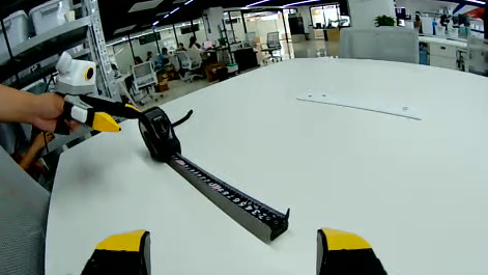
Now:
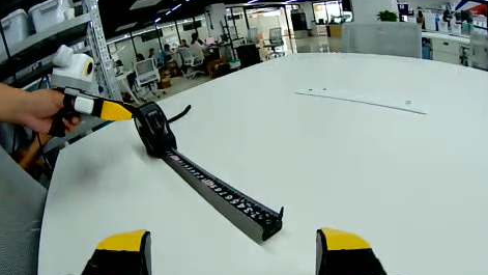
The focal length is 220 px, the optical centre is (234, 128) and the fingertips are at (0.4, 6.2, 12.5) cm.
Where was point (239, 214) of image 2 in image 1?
[247, 215]
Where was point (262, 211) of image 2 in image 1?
[269, 212]
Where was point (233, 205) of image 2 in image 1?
[241, 208]
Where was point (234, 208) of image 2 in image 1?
[242, 210]
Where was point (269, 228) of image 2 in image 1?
[276, 229]
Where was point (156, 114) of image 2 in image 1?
[162, 119]
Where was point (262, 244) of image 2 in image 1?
[270, 244]
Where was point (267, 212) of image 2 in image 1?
[274, 213]
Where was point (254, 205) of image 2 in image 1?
[261, 208]
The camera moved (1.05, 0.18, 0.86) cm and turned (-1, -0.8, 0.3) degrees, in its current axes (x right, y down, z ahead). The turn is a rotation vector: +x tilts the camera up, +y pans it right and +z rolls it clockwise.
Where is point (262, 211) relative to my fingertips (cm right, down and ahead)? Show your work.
Same point in image 1: (269, 212)
Lens distortion: too large to triangulate
Depth ~ 18.1 cm
Right of the camera ~ 2.4 cm
Down from the camera ~ 7.2 cm
Offset = (right, down, depth) - fingertips = (2.4, 7.2, 18.1) - (0.4, 6.2, 12.5) = (2.0, 1.0, 5.6) cm
Is that point where the fingertips would close? no
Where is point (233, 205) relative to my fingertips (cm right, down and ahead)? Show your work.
Same point in image 1: (241, 208)
Lens distortion: small
With the camera's turn undone = (241, 208) rotated by (1, 0.8, -0.3) degrees = (244, 204)
Disparity in x = 244 - 233 = 11 px
Pixels from centre = 244 - 234 = 10 px
Depth = (focal length * move right - pixels from centre * move ahead) / disparity = (220 * 1.05 - 10 * 0.86) / 11 = (231 - 8.6) / 11 = 222.4 / 11 = 20.2 cm
Right of the camera ~ -0.1 cm
Down from the camera ~ 7.4 cm
Offset = (right, down, depth) - fingertips = (-0.1, 7.4, 20.2) - (0.4, 6.2, 12.5) = (-0.5, 1.2, 7.7) cm
Is that point where the fingertips would close? no
